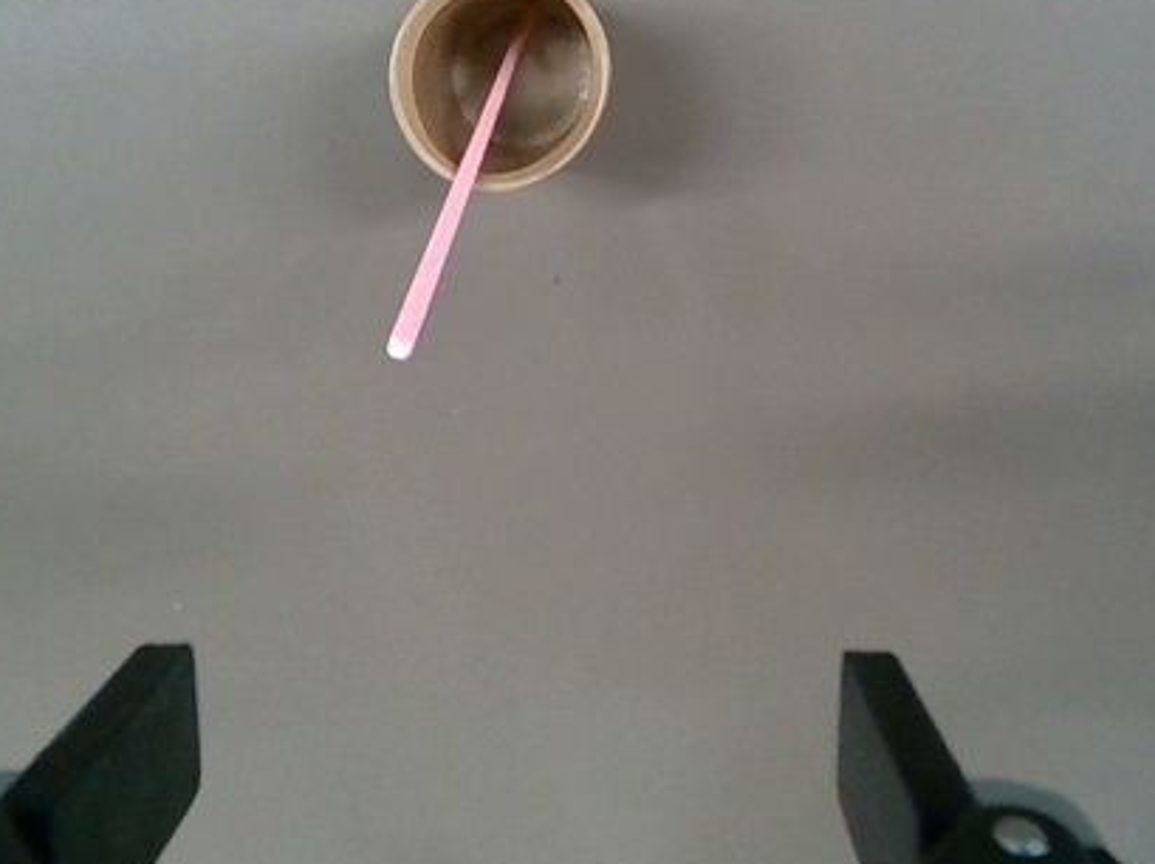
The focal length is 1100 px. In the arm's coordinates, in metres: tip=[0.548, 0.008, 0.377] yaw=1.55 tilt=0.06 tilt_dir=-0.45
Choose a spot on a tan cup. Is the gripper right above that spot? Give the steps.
Tan cup: pixel (560, 63)
Spot straight below the gripper: (592, 269)
Error right in the picture ≈ -0.014 m
Error up in the picture ≈ 0.100 m
Picture right, in the arm's axes = (cos(yaw), sin(yaw)) = (cos(1.55), sin(1.55)) = (0.021, 1.000)
Picture up, in the arm's axes = (-sin(yaw), cos(yaw)) = (-1.000, 0.021)
Move = error right × picture right + error up × picture up = -0.014 × (0.021, 1.000) + 0.100 × (-1.000, 0.021) = (-0.100, -0.012) m
Goal = tip + move = (0.548, 0.008) + (-0.100, -0.012) = (0.448, -0.004) m
Distance to move = √((-0.100)² + (-0.012)²) = 0.101 m
Lined up (within 0.02 m)? 0.101 ≥ 0.02, so no
